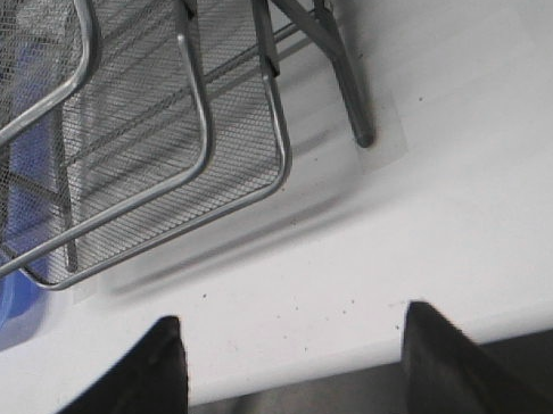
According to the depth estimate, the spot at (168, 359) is 10 centimeters from the camera.
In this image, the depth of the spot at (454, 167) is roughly 27 centimeters.
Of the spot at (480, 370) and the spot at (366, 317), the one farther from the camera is the spot at (366, 317).
